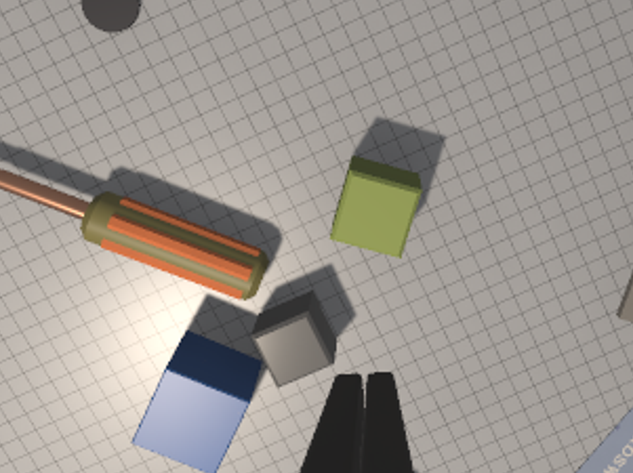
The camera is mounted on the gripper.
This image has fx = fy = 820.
Q: Compute the depth of the coin located at <110, 3> in camera coordinates.
A: 0.313 m.
Q: How much distance separates the camera from the cube located at <198, 402>?
A: 0.326 m.
Q: Along the viewing direction, how far away is the spot at <261, 253>?
A: 0.330 m.
Q: Taking 0.7 m as the threshold, is the screwdriver located at <148, 234> beyond it from the camera?
A: No.
Q: the camera and the block located at <377, 207> more than 0.75 m apart?
A: No.
Q: Let me know the depth of the spot at <327, 141>.
A: 0.326 m.
Q: what is distance of the spot at <507, 404> to the camera
A: 0.356 m.
